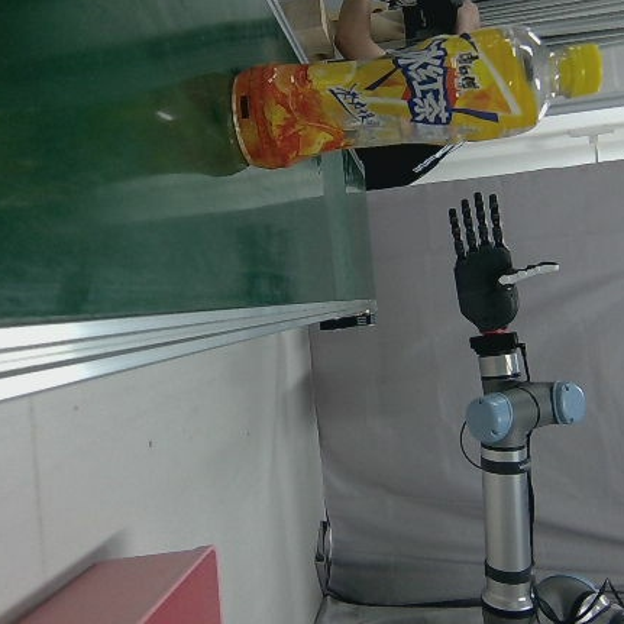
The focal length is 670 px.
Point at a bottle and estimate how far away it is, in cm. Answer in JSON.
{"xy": [484, 84], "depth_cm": 38.1}
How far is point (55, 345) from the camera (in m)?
0.189
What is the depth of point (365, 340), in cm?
164.3
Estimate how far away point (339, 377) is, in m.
1.660
